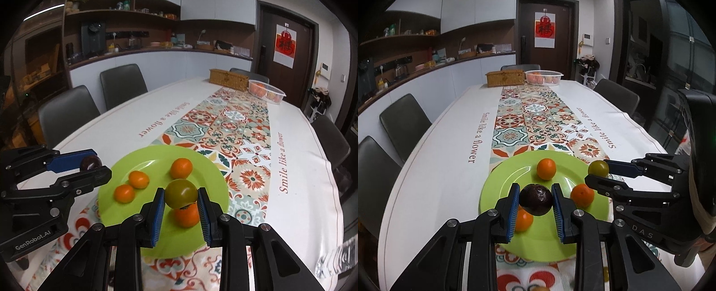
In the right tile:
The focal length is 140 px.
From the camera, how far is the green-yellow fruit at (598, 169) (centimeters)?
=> 14.8
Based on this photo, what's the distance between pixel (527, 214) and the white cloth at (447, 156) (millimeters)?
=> 268
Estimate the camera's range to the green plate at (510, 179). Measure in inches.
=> 9.9
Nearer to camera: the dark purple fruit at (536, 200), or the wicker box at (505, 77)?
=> dark purple fruit
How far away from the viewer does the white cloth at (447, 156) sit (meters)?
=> 0.312
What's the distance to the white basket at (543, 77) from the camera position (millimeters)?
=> 798
